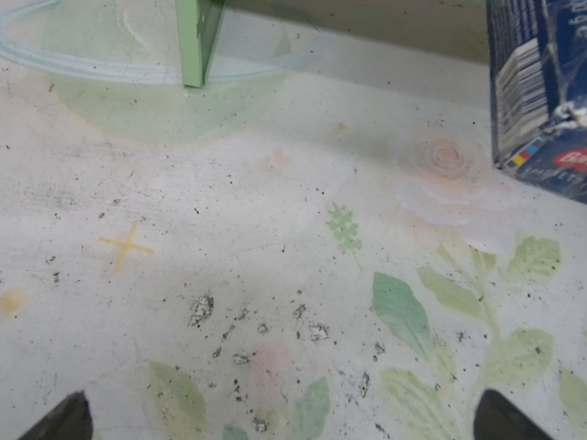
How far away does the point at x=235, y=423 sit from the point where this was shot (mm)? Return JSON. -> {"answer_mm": 203}
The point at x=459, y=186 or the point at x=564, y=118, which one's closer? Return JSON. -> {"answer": "point at x=564, y=118"}
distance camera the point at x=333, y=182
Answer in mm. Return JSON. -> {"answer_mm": 275}
